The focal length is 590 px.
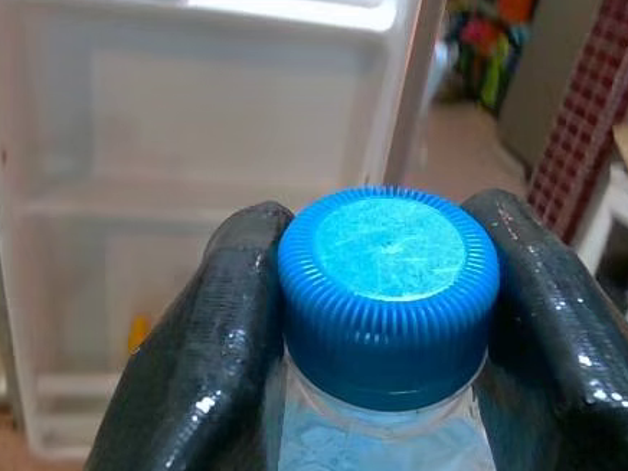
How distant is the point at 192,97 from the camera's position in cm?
54.3

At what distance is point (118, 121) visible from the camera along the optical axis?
55.0 cm

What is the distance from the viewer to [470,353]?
0.07 m

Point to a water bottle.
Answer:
(389, 454)

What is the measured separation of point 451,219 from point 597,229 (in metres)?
1.48

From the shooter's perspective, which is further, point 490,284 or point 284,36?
point 284,36

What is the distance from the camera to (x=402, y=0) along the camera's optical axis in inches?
18.51

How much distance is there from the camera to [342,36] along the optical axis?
501mm

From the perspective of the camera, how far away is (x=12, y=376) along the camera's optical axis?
0.68 meters

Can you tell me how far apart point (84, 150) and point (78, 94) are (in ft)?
0.19

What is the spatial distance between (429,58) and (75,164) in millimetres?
350

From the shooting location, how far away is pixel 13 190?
0.55 metres

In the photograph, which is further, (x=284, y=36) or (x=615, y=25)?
(x=615, y=25)

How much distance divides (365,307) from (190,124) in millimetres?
521

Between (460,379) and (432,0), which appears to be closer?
(460,379)

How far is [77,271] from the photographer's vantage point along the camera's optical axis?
0.66 m

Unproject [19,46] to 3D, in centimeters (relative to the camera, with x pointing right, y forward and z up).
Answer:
(-24.8, 49.0, 15.9)

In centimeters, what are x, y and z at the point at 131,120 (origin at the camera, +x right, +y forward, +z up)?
(-17.1, 55.0, 10.9)
